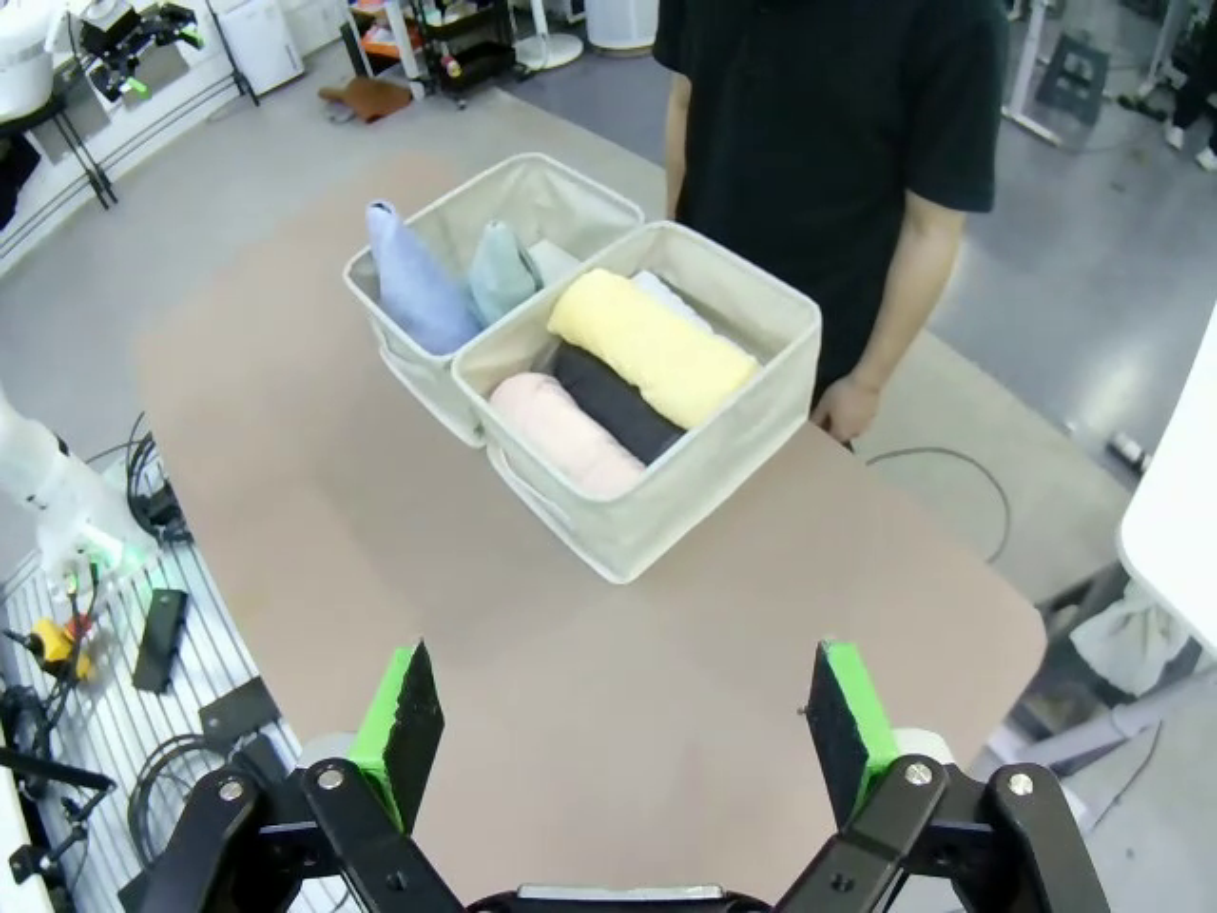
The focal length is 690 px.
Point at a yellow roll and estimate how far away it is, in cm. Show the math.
Location: (687, 369)
Opposite edges: (628, 381), (672, 314)
Size in the image = sqrt((672 - 628)**2 + (381 - 314)**2) = 80 px
Real size ~ 7.3 cm
Depth = focal length * real size / size in the image = 690 * 7.3 / 80 = 63.0 cm
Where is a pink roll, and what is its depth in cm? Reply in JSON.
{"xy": [535, 404], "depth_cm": 64.5}
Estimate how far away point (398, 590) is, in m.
0.65
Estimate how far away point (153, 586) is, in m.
0.84
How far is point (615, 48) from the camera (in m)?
2.88
